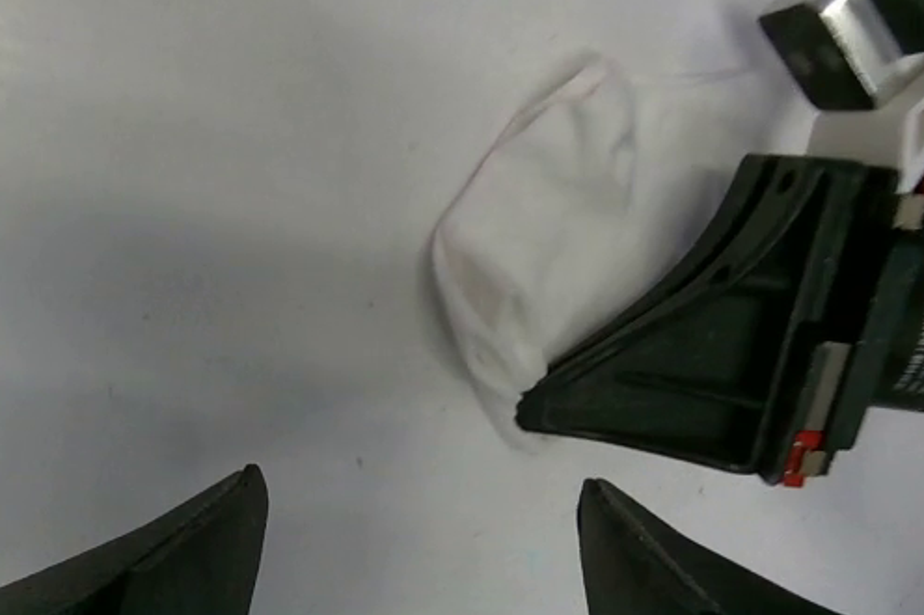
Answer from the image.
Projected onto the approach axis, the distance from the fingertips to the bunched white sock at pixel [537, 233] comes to 12 cm.
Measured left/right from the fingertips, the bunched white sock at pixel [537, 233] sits 3 cm to the right.
